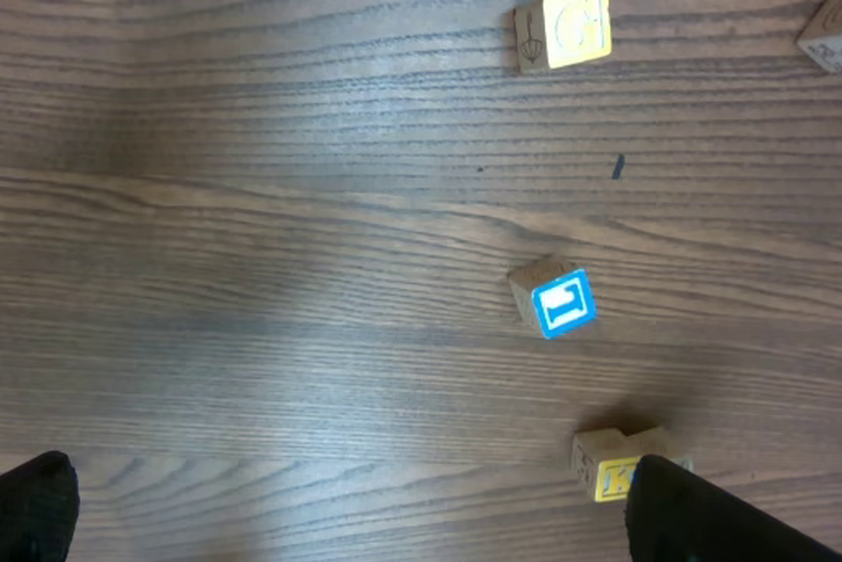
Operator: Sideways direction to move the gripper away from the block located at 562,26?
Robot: Left.
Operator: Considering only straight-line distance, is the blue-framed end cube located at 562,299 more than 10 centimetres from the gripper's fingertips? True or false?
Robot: True.
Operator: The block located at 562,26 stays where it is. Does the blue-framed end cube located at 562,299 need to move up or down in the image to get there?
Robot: Up.
